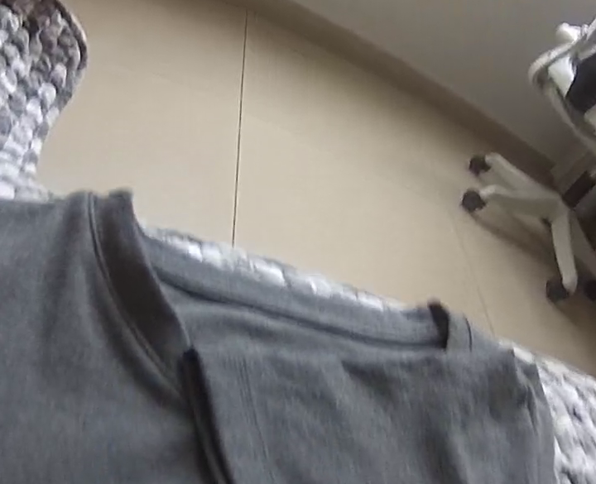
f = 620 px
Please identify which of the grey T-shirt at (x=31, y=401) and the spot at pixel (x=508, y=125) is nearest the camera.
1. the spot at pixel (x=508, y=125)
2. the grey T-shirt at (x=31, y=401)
2
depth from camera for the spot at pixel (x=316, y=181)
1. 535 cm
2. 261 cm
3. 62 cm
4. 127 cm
4
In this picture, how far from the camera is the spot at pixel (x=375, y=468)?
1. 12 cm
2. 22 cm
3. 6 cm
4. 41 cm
2
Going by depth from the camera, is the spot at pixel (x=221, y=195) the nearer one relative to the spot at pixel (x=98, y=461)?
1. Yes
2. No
2
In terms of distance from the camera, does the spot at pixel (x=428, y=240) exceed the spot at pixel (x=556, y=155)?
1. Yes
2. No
2
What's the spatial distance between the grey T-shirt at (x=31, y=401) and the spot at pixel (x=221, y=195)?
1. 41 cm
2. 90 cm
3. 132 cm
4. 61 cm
2
